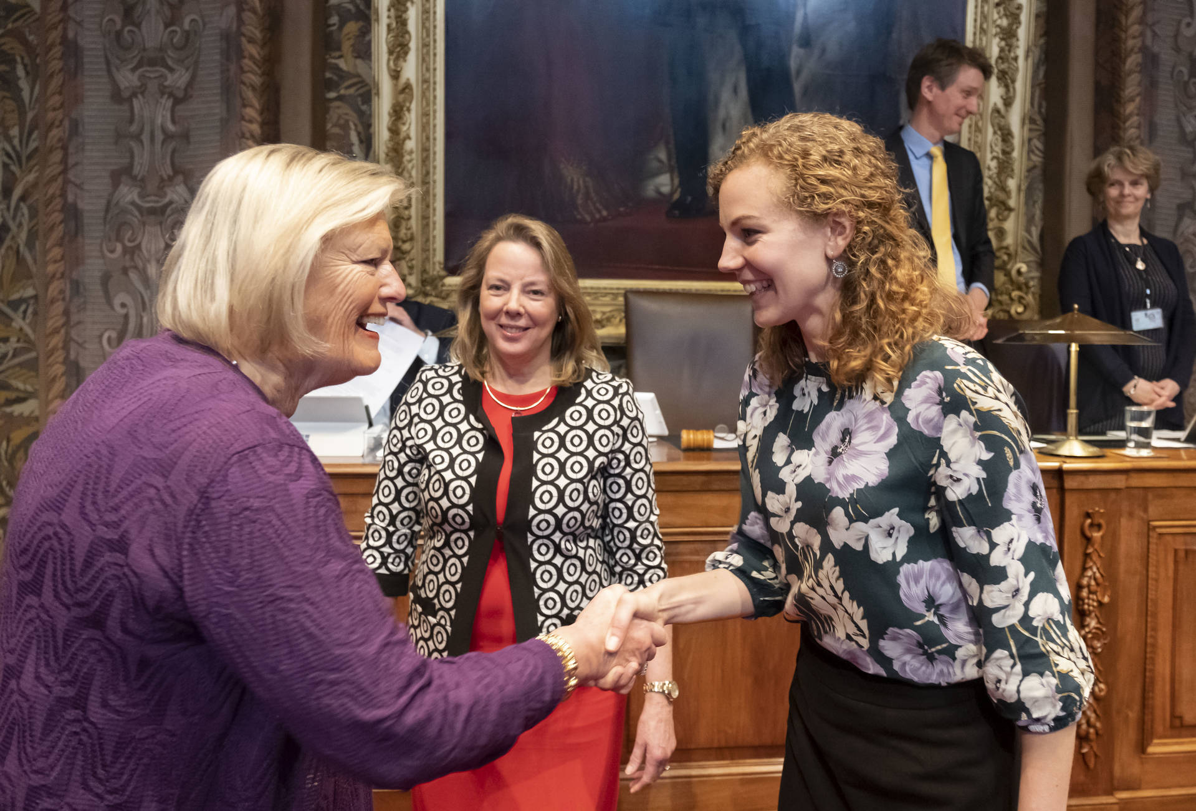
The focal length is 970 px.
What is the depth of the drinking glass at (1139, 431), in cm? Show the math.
Edge pixels: (1140, 405), (1138, 456)
Actual size ≈ 15.7 cm
Size in pixels = sqrt((1140 - 1138)^2 + (456 - 405)^2) = 51 px
Distance from the camera = focal length * actual size / size in pixels = 970 * 15.7 / 51 = 298.6 cm
